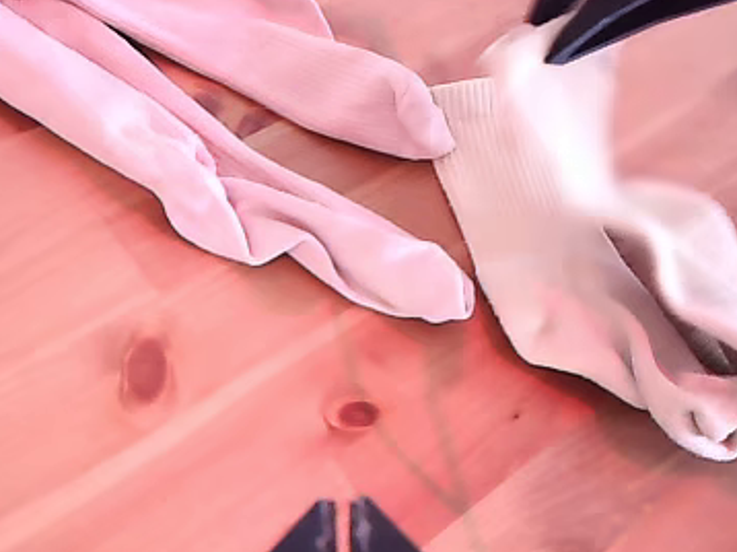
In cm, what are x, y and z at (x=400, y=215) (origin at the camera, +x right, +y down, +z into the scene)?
(1.4, -2.7, 41.8)

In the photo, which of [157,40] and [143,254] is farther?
[157,40]

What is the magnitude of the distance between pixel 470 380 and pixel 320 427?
0.069 m

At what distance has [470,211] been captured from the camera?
414mm

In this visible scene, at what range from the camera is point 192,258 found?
0.378 meters

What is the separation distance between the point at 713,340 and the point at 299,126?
19.9 centimetres

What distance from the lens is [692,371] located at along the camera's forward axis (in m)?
0.386

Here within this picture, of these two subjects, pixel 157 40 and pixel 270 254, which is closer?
pixel 270 254

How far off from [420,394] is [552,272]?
3.10 inches

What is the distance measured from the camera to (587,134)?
0.455 m

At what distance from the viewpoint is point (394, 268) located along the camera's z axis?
14.70 inches

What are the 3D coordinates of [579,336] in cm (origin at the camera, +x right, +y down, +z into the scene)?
(8.7, 2.5, 39.1)

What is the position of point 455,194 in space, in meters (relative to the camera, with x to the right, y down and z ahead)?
(0.039, -0.036, 0.418)

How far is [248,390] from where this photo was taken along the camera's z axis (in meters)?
0.357

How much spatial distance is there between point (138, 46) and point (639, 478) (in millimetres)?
287

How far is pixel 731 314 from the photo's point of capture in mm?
378

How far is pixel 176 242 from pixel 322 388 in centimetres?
8.5

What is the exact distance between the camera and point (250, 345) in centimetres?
36.6

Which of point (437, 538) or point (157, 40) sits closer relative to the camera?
point (437, 538)

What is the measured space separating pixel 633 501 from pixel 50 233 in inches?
10.14

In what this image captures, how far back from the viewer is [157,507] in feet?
1.066
